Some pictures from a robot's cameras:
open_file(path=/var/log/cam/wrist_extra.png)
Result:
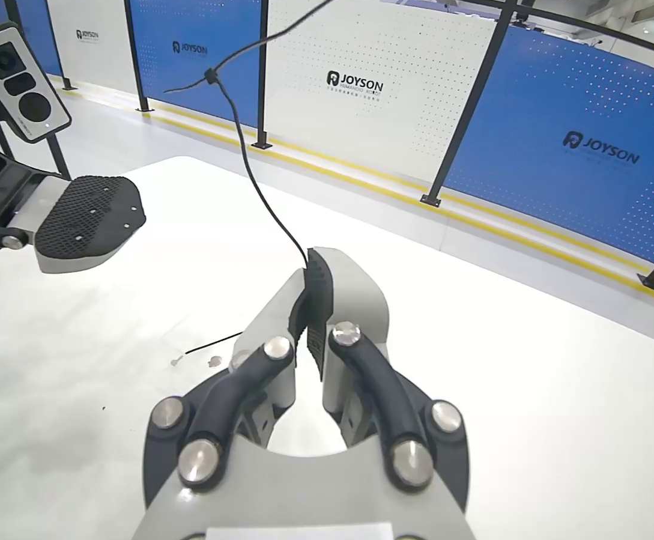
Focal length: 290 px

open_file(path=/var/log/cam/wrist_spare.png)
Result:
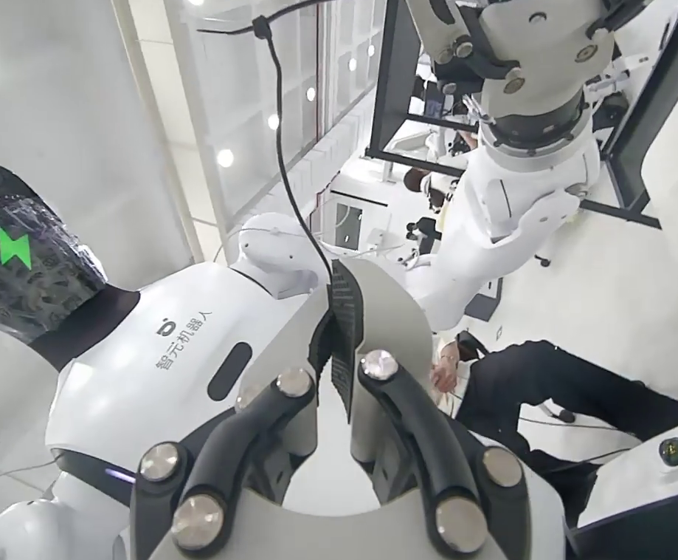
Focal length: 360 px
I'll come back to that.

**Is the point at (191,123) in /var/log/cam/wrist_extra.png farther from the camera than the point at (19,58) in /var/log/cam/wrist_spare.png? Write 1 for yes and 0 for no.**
1

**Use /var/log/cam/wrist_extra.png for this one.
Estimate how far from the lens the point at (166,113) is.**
approx. 2.70 metres

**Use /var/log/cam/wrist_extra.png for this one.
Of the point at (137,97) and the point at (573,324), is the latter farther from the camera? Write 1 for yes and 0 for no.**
0

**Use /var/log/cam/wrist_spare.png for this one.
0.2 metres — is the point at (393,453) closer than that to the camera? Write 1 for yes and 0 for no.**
1

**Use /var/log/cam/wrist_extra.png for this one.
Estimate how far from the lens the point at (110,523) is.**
approx. 0.18 metres

